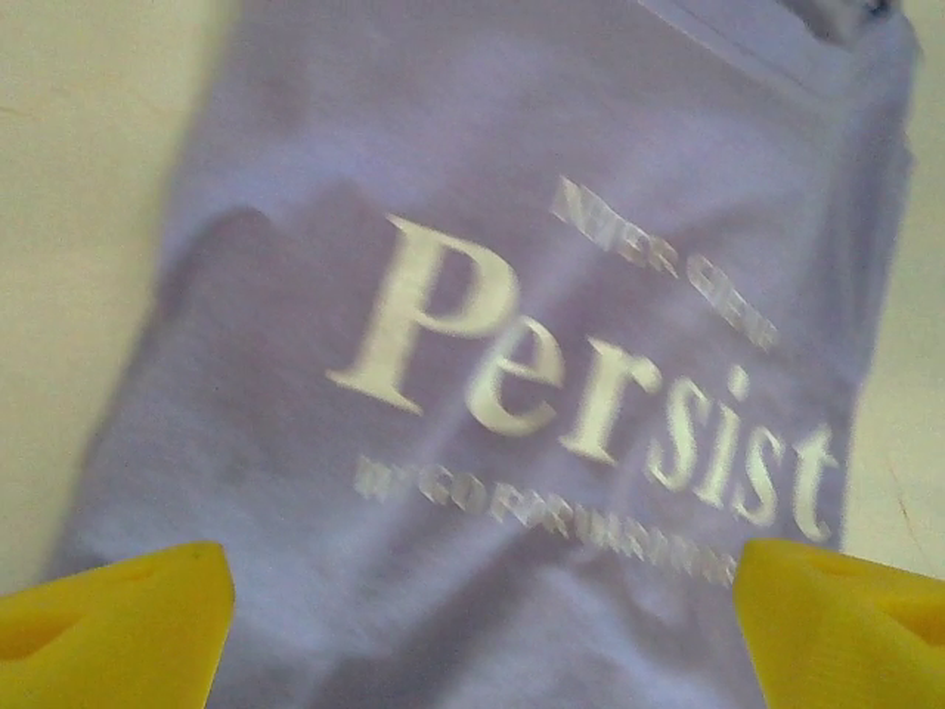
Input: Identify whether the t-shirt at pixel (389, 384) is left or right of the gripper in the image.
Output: left
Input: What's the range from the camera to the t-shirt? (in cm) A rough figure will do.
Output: 16
